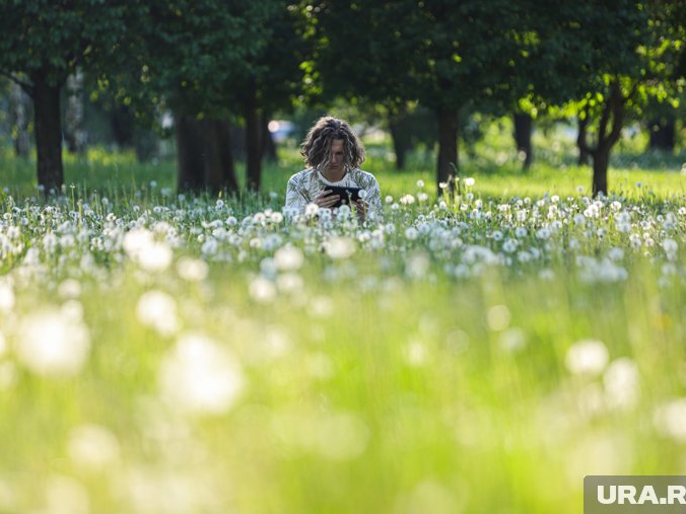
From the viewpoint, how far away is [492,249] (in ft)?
52.7

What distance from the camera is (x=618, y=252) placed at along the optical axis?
1276 cm

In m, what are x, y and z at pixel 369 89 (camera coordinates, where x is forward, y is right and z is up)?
(35.75, 0.47, 2.95)

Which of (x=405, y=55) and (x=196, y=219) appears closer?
(x=196, y=219)

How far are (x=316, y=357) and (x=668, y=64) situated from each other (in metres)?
27.2

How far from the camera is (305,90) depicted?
39.6 m

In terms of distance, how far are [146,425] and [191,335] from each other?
1.63m

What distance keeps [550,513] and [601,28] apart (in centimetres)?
2705

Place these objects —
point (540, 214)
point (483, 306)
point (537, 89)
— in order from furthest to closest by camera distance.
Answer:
1. point (537, 89)
2. point (540, 214)
3. point (483, 306)

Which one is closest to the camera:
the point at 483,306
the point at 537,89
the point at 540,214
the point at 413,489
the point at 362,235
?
the point at 413,489

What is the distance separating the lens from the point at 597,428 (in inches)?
298

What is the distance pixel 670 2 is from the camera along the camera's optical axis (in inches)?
1350

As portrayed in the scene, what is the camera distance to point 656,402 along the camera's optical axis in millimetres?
8278

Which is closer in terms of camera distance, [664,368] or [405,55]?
[664,368]

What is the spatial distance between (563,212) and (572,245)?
4.24 meters

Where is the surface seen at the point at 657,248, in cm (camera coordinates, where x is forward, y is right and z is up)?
(1583, 244, 6)

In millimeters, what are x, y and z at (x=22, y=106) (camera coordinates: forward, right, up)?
(71336, -11243, 5274)

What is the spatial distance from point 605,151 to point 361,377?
26.2 meters

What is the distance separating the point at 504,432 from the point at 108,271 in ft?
22.6

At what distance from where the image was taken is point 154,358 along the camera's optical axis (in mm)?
9263

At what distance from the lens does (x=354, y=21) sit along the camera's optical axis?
116 ft

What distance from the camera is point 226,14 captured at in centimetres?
3057

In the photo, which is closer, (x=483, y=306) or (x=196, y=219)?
(x=483, y=306)
